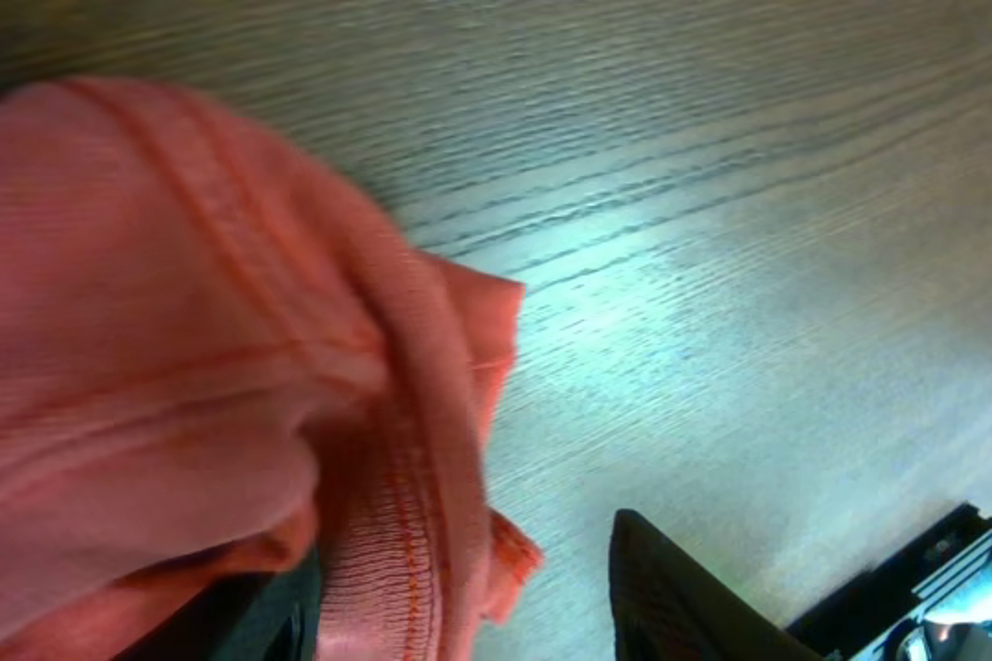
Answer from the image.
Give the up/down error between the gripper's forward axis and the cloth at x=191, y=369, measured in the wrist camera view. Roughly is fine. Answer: Target offset 35 mm up.
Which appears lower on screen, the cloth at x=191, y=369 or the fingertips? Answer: The fingertips are lower in the picture.
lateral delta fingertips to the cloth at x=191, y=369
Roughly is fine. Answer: Approximately 34 mm to the left.
